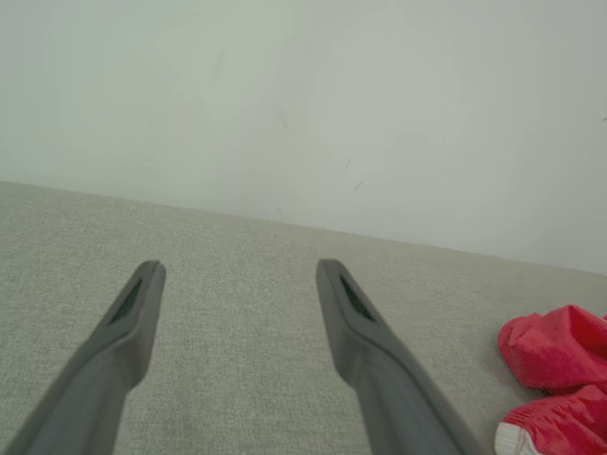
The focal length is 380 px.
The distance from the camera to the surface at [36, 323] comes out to 19.8cm.
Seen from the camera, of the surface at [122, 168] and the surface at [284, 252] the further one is the surface at [122, 168].
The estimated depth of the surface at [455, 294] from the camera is 37.4cm.
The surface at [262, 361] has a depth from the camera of 22.5cm.
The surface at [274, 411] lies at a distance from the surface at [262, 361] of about 3.1cm.
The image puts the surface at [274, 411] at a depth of 20.0cm.
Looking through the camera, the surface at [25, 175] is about 49.3cm away.
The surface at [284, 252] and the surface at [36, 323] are 20.5cm apart.
